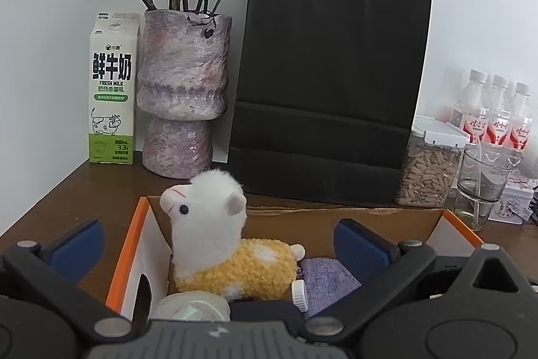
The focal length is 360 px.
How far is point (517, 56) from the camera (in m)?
0.497
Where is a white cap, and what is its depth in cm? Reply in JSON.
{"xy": [299, 286], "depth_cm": 28.0}
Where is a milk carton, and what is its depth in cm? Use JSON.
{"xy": [116, 31], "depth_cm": 49.9}
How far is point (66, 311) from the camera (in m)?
0.062
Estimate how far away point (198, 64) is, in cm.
46.9
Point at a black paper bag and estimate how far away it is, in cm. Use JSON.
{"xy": [333, 48], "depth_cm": 45.4}
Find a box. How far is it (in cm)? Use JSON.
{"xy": [143, 279], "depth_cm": 25.1}
